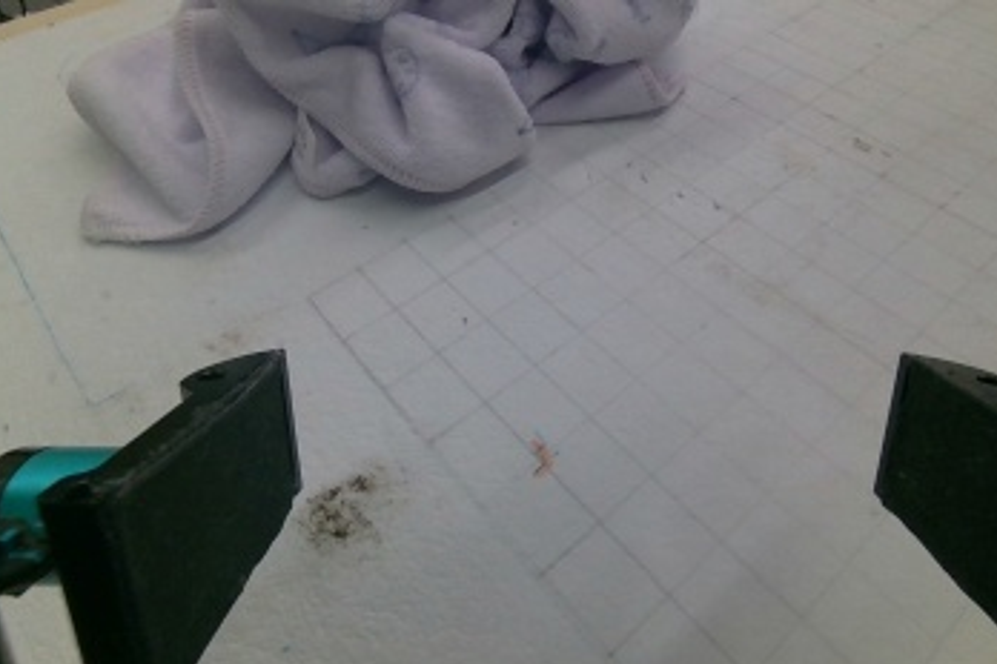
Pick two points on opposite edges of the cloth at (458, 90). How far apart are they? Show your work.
Real span ≈ 23.6 cm
Edge pixels: (99, 128), (672, 69)
Span in the image = √((672 - 99)² + (128 - 69)²) = 576 px
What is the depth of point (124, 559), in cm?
5.7
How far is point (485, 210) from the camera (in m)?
0.23
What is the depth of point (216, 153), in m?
0.22
